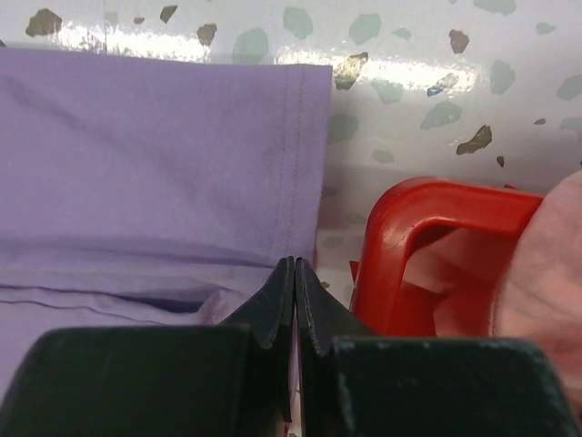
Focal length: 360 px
> If you stretched a string from the surface at [104, 370] straight to the surface at [247, 185], how long would it be? Answer in centimetres. A rough figure will do. Answer in a sentence.
A string stretched from the surface at [104, 370] to the surface at [247, 185] would measure 16 centimetres.
> The surface at [255, 330]: less than 12 centimetres from camera?
yes
> Could you estimate how far the surface at [247, 185] is from the camera? Answer in centimetres. A rough figure will do. Answer in a sentence.
The z-distance from the camera to the surface at [247, 185] is 19 centimetres.
> Not the pixel distance, the real one: how far is the surface at [436, 62] from the surface at [152, 415]? Answer in centimetres. A rough figure will do. Answer in a sentence.
The distance separating the surface at [436, 62] and the surface at [152, 415] is roughly 19 centimetres.
> If I'm looking through this camera, how far away is the surface at [438, 309]? Answer in centimetres. A rough figure will do. Answer in a sentence.
Looking through the camera, the surface at [438, 309] is about 19 centimetres away.
> Estimate, in the real 3D scene, the distance from the surface at [438, 309] to the surface at [370, 15]. Answer in centimetres. A rough figure will do. Answer in a sentence.
The surface at [438, 309] and the surface at [370, 15] are 15 centimetres apart.
